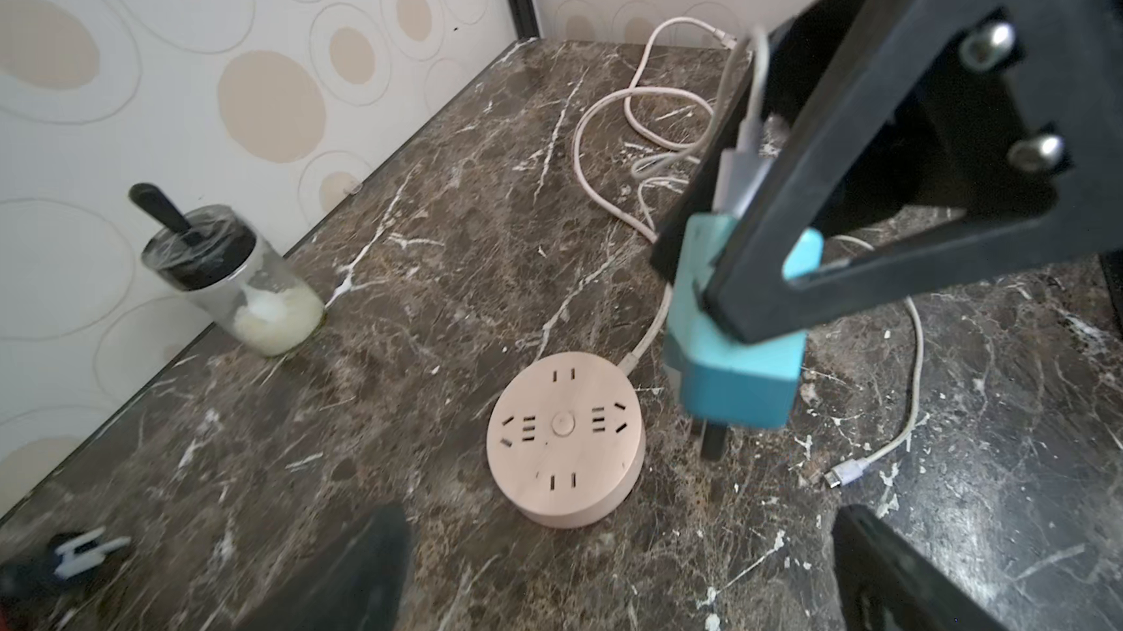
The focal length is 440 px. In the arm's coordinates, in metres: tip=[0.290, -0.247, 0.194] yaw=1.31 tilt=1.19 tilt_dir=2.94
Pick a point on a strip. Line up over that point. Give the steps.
Strip: at (565, 440)
Spot straight below the gripper: (668, 621)
Error right in the image ≈ -0.057 m
Error up in the image ≈ 0.084 m
Image right, in the arm's axes = (cos(yaw), sin(yaw)) = (cos(1.31), sin(1.31)) = (0.258, 0.966)
Image up, in the arm's axes = (-sin(yaw), cos(yaw)) = (-0.966, 0.258)
Move = error right · image right + error up · image up = -0.057 · (0.258, 0.966) + 0.084 · (-0.966, 0.258) = (-0.096, -0.033) m
Target = tip + move = (0.290, -0.247) + (-0.096, -0.033) = (0.194, -0.280) m
Length of the move = √((-0.096)² + (-0.033)²) = 0.102 m
Lined up to begin with (within 0.02 m)? 0.102 ≥ 0.02, so no
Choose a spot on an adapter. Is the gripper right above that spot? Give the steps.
Adapter: at (737, 372)
Spot straight below the gripper: (668, 621)
Error right in the image ≈ 0.029 m
Error up in the image ≈ 0.024 m
Image right, in the arm's axes = (cos(yaw), sin(yaw)) = (cos(1.31), sin(1.31)) = (0.258, 0.966)
Image up, in the arm's axes = (-sin(yaw), cos(yaw)) = (-0.966, 0.258)
Move = error right · image right + error up · image up = 0.029 · (0.258, 0.966) + 0.024 · (-0.966, 0.258) = (-0.016, 0.034) m
Target = tip + move = (0.290, -0.247) + (-0.016, 0.034) = (0.274, -0.213) m
Length of the move = √((-0.016)² + 0.034²) = 0.038 m
Lined up (within 0.02 m)? 0.038 ≥ 0.02, so no
